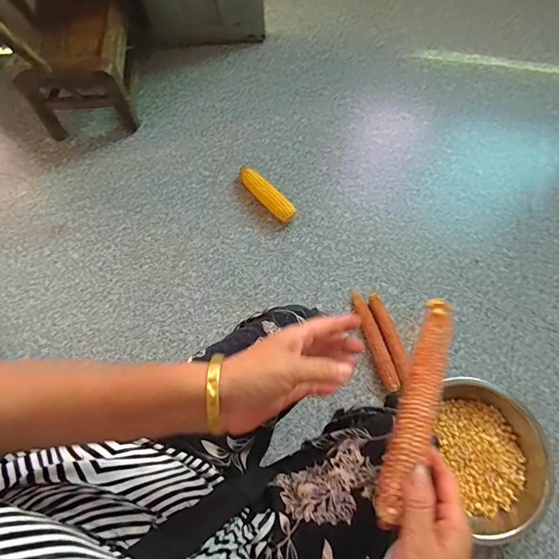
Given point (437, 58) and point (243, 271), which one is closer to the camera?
point (243, 271)

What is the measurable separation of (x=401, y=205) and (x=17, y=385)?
0.937 meters

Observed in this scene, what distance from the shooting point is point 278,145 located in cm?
109.7

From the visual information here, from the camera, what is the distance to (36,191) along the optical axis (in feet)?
3.434

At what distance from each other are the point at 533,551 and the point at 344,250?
71.5 cm

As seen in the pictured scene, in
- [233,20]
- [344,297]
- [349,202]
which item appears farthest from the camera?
[233,20]

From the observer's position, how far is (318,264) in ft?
3.161

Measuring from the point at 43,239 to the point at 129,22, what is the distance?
0.661 meters

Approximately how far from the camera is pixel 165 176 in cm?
106.0

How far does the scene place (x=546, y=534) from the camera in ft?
2.476

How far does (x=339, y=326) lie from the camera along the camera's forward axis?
13.62 inches

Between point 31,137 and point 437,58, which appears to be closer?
point 31,137

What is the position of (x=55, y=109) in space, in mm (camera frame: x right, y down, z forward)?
(-600, -456, 1042)

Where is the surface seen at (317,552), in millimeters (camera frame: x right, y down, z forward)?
(36, 262, 374)

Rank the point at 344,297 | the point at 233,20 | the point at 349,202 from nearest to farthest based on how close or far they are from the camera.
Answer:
the point at 344,297
the point at 349,202
the point at 233,20

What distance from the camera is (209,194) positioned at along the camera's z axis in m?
1.042

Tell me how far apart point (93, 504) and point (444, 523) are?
0.276 meters

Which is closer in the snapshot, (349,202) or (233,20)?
(349,202)

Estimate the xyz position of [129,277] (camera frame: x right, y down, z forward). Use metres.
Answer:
(-0.368, -0.004, 0.953)

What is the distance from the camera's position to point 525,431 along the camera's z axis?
2.615ft

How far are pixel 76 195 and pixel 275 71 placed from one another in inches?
27.39

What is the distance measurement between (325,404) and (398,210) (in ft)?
1.723

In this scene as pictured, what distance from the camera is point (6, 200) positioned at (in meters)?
1.036
